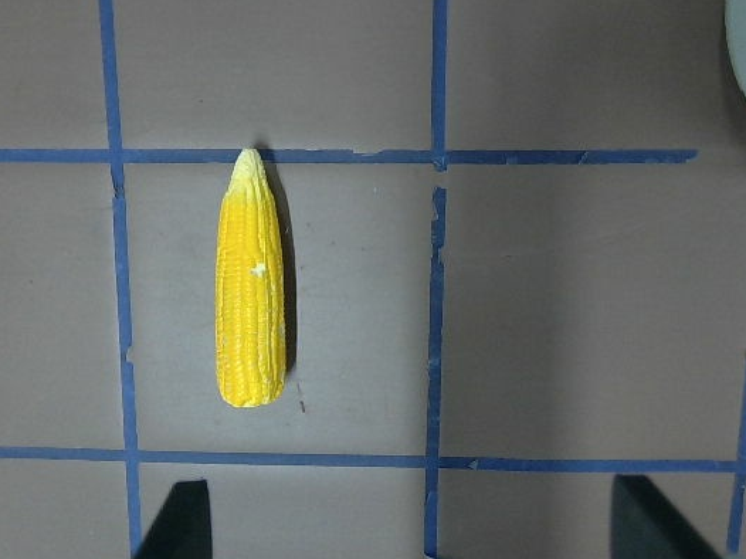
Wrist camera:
The estimated length of the corn cob @ (251, 358) is 7.3 inches.
For the corn cob @ (251, 358), the width is 1.9 inches.
